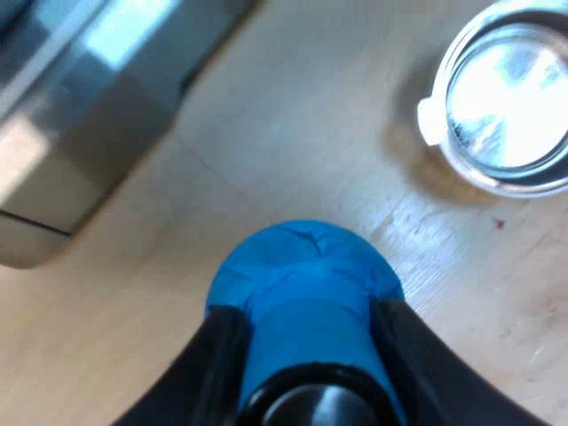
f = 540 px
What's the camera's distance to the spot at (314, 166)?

approx. 21.2 centimetres

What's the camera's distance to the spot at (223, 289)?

approx. 13.1 centimetres

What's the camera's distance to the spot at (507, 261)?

approx. 20.8 centimetres

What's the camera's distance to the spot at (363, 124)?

approx. 21.2 centimetres

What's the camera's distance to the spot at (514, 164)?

approx. 19.0 centimetres

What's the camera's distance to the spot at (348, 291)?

approx. 12.0 centimetres

